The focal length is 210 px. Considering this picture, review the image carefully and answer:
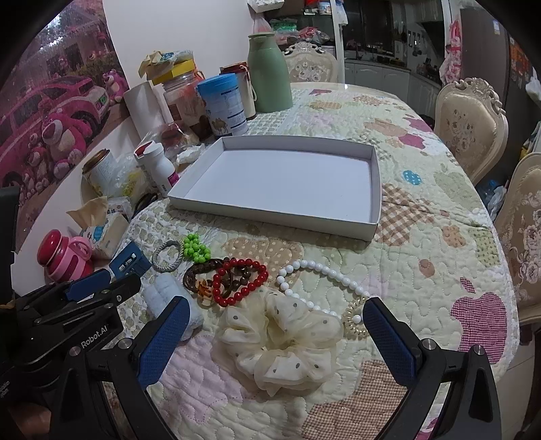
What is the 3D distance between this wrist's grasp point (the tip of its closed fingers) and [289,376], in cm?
7.8

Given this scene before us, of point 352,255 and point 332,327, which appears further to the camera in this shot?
point 352,255

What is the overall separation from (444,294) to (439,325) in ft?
0.135

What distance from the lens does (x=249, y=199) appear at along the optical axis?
33.3cm

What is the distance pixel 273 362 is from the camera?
15.8 centimetres

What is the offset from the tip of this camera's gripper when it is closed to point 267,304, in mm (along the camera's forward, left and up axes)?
(75, 6, -28)

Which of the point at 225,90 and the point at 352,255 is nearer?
the point at 352,255

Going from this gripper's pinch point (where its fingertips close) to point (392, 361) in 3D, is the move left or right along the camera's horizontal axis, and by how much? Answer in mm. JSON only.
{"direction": "right", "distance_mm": 54}

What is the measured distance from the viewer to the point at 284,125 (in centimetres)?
50.3

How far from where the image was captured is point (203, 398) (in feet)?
0.554

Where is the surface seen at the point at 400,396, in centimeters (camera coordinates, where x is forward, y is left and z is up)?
(13.7, -13.2, -16.0)

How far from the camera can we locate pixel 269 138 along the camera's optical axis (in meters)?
0.407

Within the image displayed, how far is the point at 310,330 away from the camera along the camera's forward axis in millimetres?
178

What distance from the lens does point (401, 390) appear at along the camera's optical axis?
141 mm

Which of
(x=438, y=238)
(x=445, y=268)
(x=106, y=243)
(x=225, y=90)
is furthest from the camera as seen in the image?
(x=225, y=90)

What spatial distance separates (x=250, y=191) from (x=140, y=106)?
404 mm

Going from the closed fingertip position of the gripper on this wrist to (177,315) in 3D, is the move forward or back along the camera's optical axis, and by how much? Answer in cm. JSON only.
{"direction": "back", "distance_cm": 3.1}

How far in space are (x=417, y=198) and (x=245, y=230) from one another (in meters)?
0.290

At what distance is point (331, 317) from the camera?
0.602 ft

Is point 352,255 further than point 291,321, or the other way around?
point 352,255

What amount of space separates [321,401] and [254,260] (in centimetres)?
18.5

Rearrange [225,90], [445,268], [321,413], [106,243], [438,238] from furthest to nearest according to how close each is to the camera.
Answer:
[225,90] > [106,243] > [438,238] > [445,268] > [321,413]

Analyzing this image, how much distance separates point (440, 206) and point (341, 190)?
0.606 feet

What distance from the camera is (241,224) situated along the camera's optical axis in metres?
0.306

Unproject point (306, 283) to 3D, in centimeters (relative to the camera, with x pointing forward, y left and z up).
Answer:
(23.7, -4.0, -5.0)

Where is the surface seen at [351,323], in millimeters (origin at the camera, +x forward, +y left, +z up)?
(198, -85, -88)

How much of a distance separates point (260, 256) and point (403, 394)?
0.792 feet
